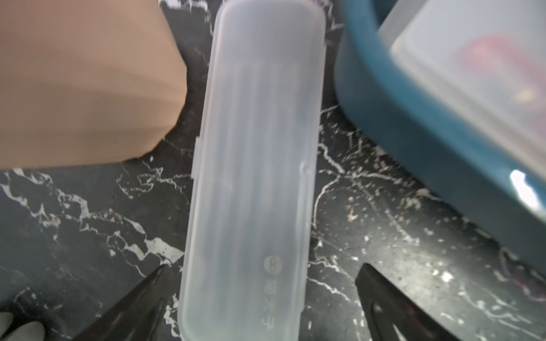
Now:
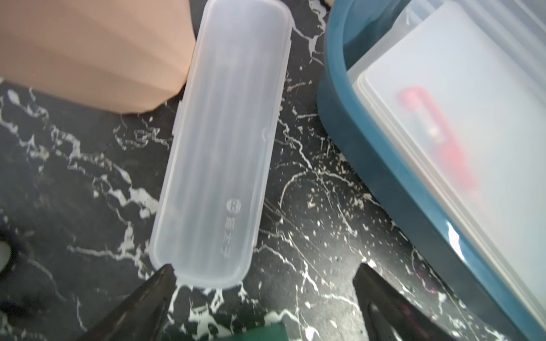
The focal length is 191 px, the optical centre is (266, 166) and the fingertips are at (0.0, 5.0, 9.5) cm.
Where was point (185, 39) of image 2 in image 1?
[174, 67]
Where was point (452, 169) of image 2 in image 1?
out of view
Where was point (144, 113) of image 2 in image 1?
[143, 155]
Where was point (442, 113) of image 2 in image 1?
[533, 62]
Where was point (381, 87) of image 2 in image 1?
[431, 51]
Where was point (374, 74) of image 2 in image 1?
[419, 35]
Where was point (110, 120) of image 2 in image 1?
[111, 171]
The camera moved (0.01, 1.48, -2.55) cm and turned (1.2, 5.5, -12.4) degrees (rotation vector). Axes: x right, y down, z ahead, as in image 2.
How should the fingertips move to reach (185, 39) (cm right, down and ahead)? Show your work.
In image 1: (174, 67)
Lens distortion: small
Without the rotation = (174, 67) rotated by (-1.2, -5.5, 12.4) degrees = (176, 48)
Shift in x = 176 - 185 = -9 px, too small to triangulate
Depth ≈ 13.2 cm
Right of the camera ≈ -5.6 cm
Down from the camera ≈ -8.2 cm
Offset = (right, down, depth) - fingertips = (-5.6, -8.2, 13.2) - (0.0, 5.0, 9.5) = (-5.6, -13.2, 3.7) cm
Is that point where the fingertips would close? no
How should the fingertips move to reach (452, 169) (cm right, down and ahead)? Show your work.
In image 1: out of view, so can't triangulate
Depth ≈ 10.6 cm
Right of the camera = (x - centre x) * depth / focal length = (452 - 266) * 10.6 / 191 = 10.3 cm
Down from the camera = (y - centre y) * depth / focal length = (169 - 166) * 10.6 / 191 = 0.2 cm
Offset = (right, down, depth) - fingertips = (10.3, 0.2, 10.6) - (0.0, 5.0, 9.5) = (10.3, -4.8, 1.1) cm
Is that point where the fingertips would close? no
